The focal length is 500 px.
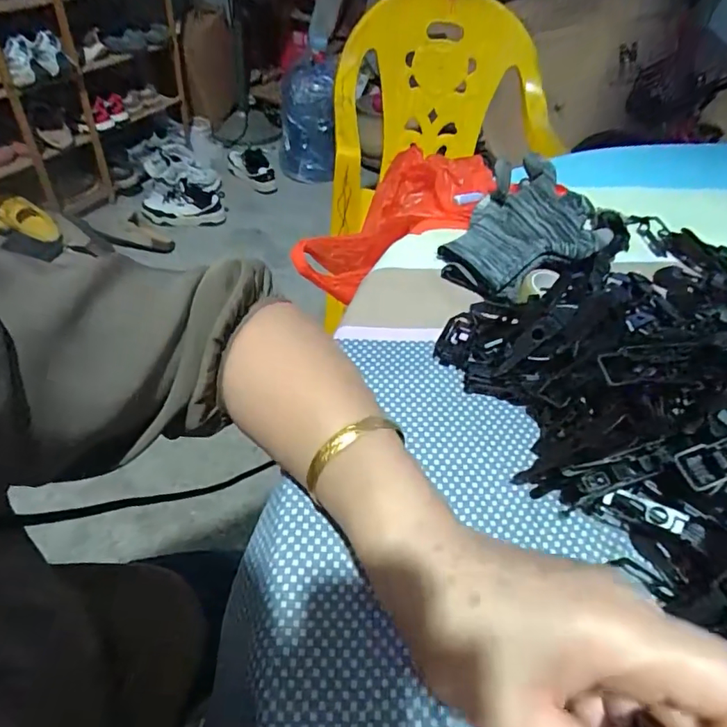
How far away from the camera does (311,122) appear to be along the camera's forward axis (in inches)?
85.12

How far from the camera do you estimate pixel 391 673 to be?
22.0 cm

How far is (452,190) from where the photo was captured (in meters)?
0.50

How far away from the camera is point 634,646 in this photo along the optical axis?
0.14 metres

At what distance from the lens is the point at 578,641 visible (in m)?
0.14

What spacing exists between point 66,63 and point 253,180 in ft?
2.48

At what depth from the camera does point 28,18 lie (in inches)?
57.57

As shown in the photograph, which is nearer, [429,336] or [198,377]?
[198,377]

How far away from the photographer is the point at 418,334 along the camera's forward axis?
0.37 m

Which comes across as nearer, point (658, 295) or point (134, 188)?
point (658, 295)

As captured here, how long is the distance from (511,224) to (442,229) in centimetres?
6.2

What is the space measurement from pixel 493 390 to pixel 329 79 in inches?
82.48

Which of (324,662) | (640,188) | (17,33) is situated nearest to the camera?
(324,662)

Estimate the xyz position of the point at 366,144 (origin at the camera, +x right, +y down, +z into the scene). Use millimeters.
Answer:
(14, -976, 2224)

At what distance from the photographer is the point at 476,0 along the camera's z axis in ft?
4.13

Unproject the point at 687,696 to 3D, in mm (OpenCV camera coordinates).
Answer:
(85, 88, 132)

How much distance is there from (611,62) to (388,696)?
2.59 m

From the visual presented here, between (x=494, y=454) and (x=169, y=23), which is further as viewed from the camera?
(x=169, y=23)

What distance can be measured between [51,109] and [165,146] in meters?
0.44

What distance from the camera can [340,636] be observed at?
227mm

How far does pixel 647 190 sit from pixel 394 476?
54.0 cm

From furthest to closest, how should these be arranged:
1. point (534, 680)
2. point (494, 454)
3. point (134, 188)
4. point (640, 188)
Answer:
point (134, 188) → point (640, 188) → point (494, 454) → point (534, 680)

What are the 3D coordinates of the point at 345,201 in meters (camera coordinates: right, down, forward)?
(-0.046, -0.405, 1.246)
